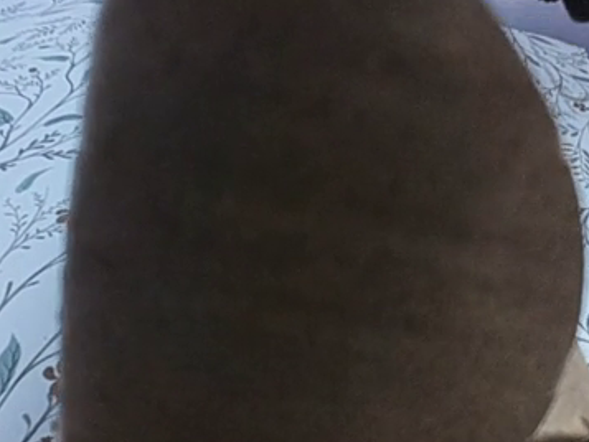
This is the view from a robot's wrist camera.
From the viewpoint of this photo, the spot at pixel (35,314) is 7.1 inches away.
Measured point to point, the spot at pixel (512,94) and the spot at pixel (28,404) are 6.3 inches apart.
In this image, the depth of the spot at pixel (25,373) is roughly 6.3 inches.
